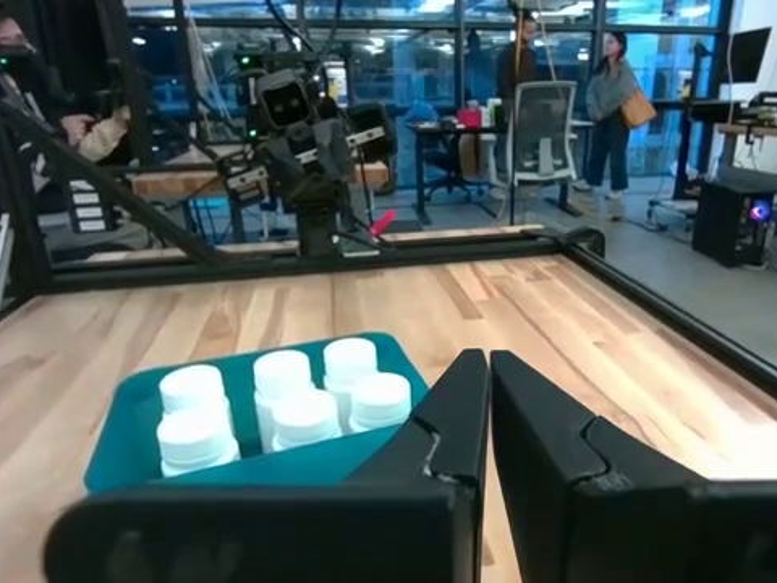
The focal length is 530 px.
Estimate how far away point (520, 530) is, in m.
0.085
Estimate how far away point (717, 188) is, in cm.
344.8
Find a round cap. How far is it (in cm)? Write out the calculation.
Location: (379, 394)
Endpoints: (352, 400), (410, 400)
Size in pixels = 410 - 352 = 58 px
True size ≈ 3.4 cm
Depth = focal length · true size / size in pixels = 530 · 3.4 / 58 = 31.1 cm
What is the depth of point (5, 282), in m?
0.649
